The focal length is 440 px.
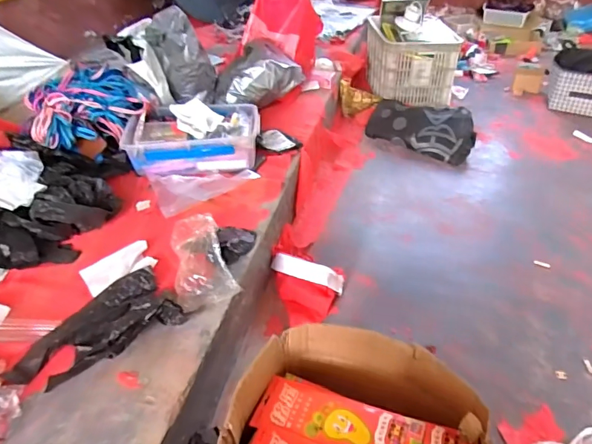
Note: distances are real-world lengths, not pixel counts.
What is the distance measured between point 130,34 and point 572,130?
1.800m

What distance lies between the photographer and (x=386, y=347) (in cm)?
71.0

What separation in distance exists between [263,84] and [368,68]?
109.4 centimetres

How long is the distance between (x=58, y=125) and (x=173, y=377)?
2.817ft

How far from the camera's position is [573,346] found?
3.221ft

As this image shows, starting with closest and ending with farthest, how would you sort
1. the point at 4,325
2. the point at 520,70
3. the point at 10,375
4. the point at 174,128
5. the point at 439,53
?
the point at 10,375
the point at 4,325
the point at 174,128
the point at 439,53
the point at 520,70

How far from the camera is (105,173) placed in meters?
1.265

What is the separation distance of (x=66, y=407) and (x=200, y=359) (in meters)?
0.214

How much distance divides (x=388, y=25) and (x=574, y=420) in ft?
6.406

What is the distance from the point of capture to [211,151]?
1.278 meters

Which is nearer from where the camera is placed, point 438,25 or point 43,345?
point 43,345

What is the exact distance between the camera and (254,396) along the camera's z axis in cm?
67.0

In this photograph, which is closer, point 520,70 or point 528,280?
point 528,280

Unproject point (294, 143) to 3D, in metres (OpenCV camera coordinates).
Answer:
(-0.004, -0.254, 1.423)

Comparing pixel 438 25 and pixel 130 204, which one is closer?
pixel 130 204

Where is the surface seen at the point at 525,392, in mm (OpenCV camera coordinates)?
(488, 363, 895)

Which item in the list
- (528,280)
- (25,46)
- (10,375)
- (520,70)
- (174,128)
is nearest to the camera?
(10,375)

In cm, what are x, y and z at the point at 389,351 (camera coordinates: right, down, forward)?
(15.4, 21.4, 71.1)

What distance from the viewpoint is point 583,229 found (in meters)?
1.330

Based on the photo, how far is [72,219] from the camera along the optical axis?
3.475 feet

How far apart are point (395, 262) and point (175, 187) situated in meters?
0.645

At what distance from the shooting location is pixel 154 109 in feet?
4.759

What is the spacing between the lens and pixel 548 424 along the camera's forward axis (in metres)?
0.838
